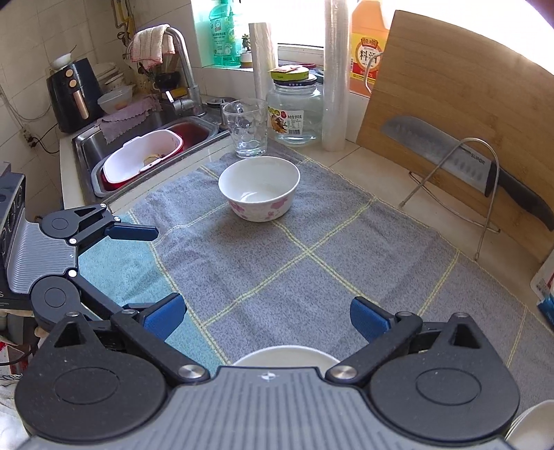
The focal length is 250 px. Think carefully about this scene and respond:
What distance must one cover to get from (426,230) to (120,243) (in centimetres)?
46.8

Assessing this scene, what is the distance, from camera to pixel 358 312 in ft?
0.383

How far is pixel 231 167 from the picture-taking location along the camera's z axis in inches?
14.48

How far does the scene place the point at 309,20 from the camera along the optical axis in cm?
51.7

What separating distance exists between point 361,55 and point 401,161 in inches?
8.78

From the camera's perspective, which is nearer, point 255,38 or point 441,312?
point 441,312

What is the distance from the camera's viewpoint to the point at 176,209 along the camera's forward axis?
0.398 meters

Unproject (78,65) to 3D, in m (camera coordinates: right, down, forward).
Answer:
(-0.804, -0.734, 0.681)

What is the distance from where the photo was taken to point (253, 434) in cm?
3.6

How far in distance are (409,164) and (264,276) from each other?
269 mm

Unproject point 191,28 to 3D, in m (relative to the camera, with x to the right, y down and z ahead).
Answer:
(-0.255, -0.702, 0.623)

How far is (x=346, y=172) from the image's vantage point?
0.432 metres

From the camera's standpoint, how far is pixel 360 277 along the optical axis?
292mm

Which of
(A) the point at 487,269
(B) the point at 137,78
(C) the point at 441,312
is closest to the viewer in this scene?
(C) the point at 441,312

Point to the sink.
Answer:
[139, 134]

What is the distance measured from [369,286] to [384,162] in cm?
28.3

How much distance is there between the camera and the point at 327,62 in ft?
1.183

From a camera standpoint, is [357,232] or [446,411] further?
[357,232]
